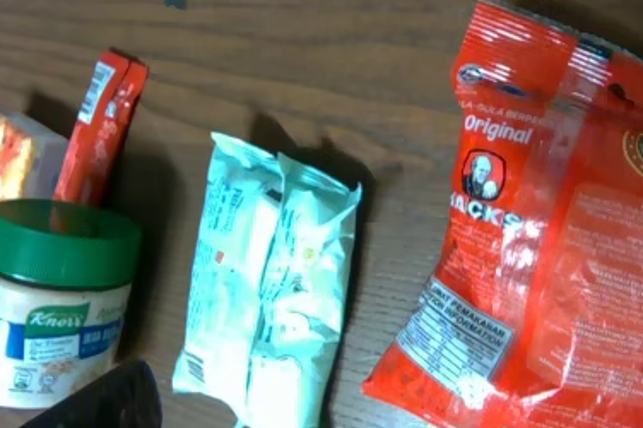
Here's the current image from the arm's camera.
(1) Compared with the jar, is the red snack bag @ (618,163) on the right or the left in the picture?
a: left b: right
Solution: b
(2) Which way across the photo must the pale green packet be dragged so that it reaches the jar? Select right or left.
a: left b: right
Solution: a
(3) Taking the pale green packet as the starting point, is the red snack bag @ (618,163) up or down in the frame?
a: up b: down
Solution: a
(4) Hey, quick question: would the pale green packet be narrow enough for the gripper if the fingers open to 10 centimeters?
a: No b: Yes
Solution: b
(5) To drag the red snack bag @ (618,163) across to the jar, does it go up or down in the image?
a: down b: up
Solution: a
